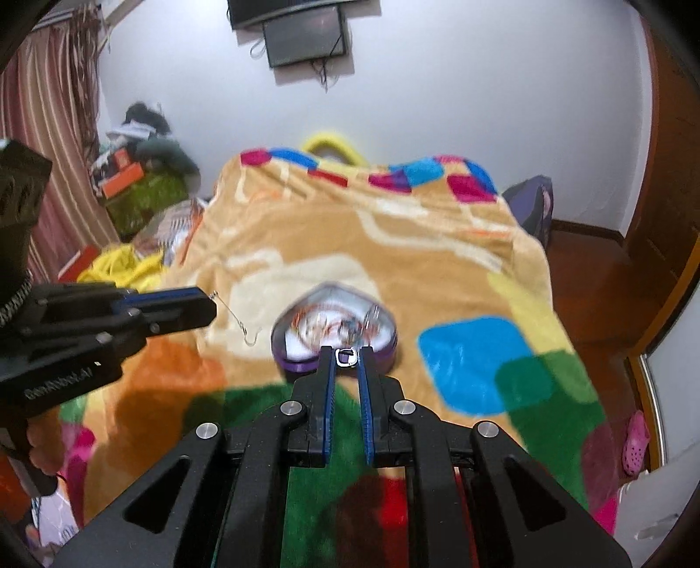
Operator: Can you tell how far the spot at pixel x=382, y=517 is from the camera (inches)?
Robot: It's about 4.7 in away.
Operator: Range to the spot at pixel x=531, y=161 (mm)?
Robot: 1075 mm or so.
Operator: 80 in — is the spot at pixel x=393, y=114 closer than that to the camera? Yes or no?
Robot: Yes.
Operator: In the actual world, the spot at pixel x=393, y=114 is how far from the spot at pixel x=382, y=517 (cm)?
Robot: Around 143.6 cm, point to point.
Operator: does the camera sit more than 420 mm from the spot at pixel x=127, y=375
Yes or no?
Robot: No.
